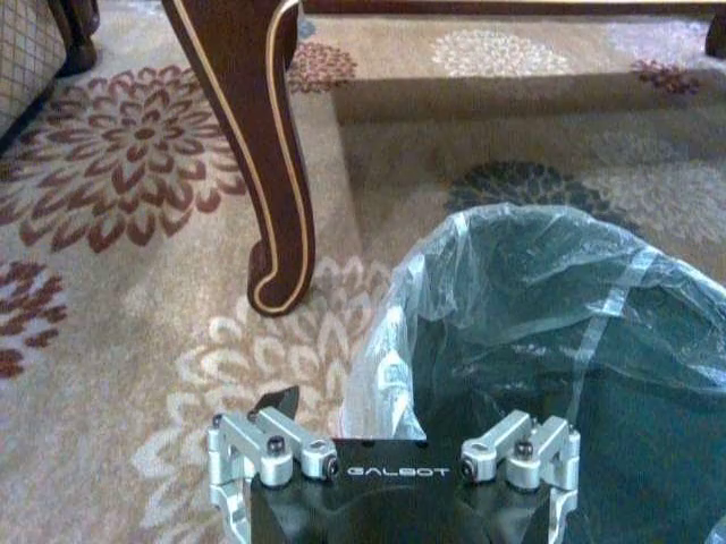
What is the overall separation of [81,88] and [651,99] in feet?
4.741

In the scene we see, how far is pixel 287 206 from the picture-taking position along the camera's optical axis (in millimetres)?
476

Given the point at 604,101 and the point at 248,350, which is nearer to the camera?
the point at 248,350

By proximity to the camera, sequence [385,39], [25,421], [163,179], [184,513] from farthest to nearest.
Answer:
1. [385,39]
2. [163,179]
3. [25,421]
4. [184,513]

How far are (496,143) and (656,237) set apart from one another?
1.087 feet

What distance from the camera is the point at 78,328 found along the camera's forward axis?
50.2 centimetres

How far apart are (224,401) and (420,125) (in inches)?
24.40

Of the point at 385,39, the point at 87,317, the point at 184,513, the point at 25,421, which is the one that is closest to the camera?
the point at 184,513

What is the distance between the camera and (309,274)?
1.740 ft

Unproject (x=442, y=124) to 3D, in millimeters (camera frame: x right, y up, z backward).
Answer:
(173, 263, -855)

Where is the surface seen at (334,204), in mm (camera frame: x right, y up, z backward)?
(-63, 97, -675)

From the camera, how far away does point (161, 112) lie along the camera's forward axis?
828 mm

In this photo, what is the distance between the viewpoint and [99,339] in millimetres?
492

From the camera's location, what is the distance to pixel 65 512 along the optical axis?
37.2 centimetres

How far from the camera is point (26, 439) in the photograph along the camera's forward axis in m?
0.413

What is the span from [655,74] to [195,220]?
1.278 meters

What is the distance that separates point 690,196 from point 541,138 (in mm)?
296

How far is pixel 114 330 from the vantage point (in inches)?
19.74

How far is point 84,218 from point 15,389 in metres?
0.259

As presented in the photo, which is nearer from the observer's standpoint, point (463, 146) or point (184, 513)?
point (184, 513)

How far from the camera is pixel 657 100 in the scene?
97.9 centimetres

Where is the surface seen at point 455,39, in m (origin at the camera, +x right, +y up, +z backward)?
(0.288, 0.586, -1.214)

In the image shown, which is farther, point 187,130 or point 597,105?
point 597,105
